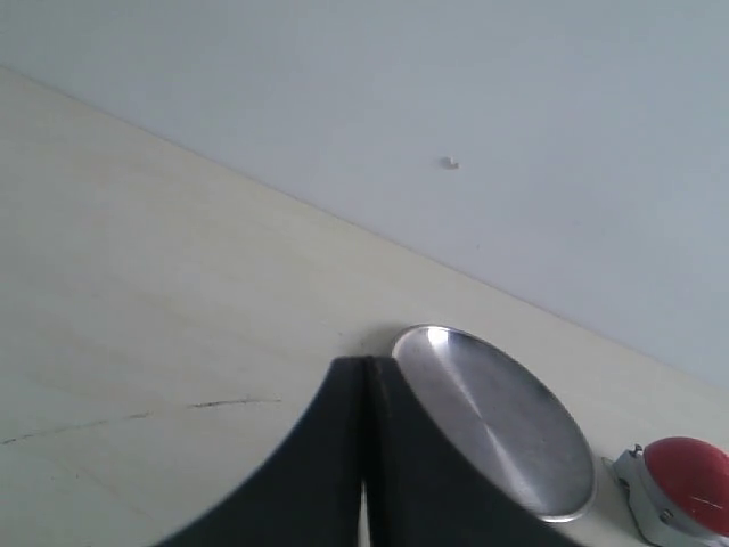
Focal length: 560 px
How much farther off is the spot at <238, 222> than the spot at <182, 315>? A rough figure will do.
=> 0.15 m farther.
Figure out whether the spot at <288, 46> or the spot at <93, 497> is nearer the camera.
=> Closer: the spot at <93, 497>
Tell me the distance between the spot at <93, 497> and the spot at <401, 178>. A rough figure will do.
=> It comes to 0.46 m.
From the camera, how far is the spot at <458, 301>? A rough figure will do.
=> Looks like 0.65 m.
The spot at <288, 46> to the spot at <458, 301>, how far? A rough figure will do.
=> Around 0.34 m, point to point.
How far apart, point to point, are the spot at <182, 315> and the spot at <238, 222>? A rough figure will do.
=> Straight line: 0.17 m.
